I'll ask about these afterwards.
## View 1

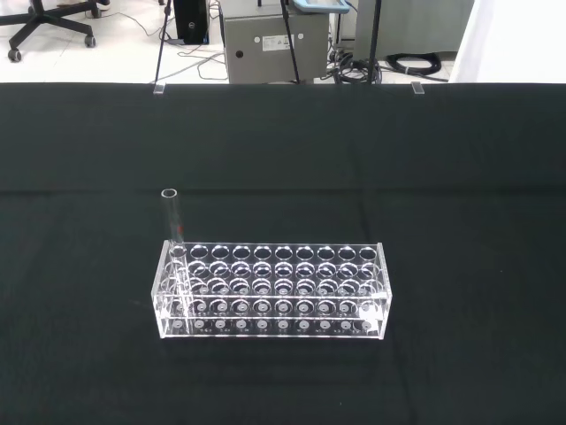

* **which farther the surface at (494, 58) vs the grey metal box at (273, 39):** the grey metal box at (273, 39)
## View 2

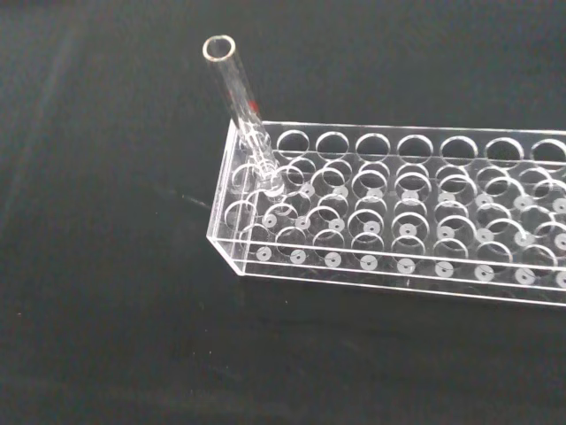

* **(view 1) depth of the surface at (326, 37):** 2.2 metres
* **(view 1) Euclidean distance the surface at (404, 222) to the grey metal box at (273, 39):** 1.6 metres
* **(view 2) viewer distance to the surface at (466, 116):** 0.4 metres
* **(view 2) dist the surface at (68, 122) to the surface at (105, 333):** 0.2 metres
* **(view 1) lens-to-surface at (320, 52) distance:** 2.2 metres
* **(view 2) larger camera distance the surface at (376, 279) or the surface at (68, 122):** the surface at (68, 122)
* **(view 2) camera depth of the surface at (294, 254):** 0.4 metres
